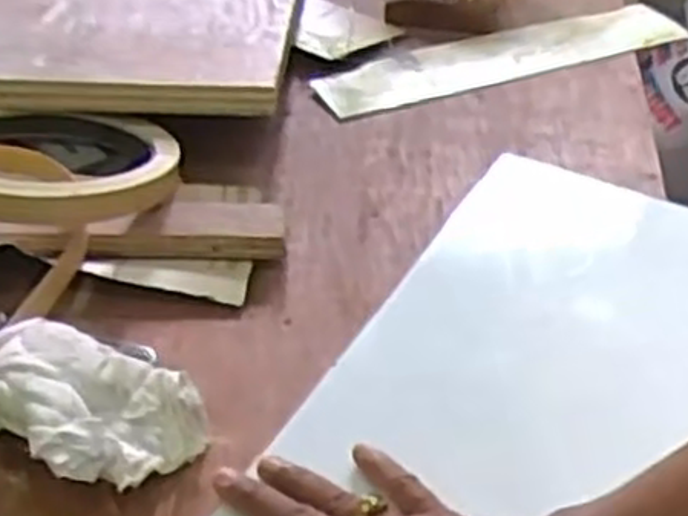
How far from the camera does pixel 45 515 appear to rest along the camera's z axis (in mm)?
563

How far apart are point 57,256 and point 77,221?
41 mm

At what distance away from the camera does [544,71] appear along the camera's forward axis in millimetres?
980

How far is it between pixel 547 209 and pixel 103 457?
35.5cm

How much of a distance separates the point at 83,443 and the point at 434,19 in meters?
0.621

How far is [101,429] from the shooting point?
0.565 metres

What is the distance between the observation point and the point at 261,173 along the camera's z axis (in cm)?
83.5

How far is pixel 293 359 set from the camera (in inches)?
26.71

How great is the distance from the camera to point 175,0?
0.974 metres

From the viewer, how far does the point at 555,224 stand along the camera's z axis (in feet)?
2.418

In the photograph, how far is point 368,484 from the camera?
544 mm

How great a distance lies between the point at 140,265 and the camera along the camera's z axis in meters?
0.715

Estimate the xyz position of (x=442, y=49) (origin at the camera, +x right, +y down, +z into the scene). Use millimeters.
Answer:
(92, -196, 1016)

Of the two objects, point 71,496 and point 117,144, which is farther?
point 117,144

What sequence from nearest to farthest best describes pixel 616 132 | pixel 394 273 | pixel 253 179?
1. pixel 394 273
2. pixel 253 179
3. pixel 616 132

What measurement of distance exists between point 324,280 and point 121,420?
0.607 ft

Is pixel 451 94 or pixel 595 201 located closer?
pixel 595 201

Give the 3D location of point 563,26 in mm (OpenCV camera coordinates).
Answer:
(213, -226, 1058)

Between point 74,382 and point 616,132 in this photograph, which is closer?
point 74,382

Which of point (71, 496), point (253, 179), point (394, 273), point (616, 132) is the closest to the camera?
point (71, 496)

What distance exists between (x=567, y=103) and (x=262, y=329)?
402 millimetres

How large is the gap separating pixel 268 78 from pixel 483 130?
18.6 cm

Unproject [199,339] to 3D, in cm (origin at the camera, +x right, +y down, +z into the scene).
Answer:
(-9.2, 5.2, 68.1)
